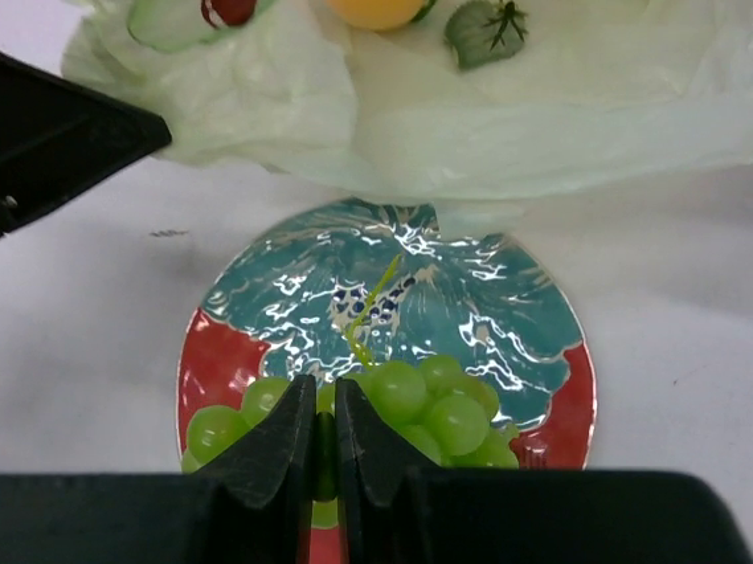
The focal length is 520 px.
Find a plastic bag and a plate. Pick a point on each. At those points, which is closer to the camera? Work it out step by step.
Plastic bag: pixel (622, 89), depth ≈ 31.5 cm
Plate: pixel (478, 301), depth ≈ 27.8 cm
Comparison: 27.8 < 31.5
Answer: plate
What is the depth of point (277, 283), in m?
0.300
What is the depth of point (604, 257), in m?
0.286
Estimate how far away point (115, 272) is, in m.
0.340
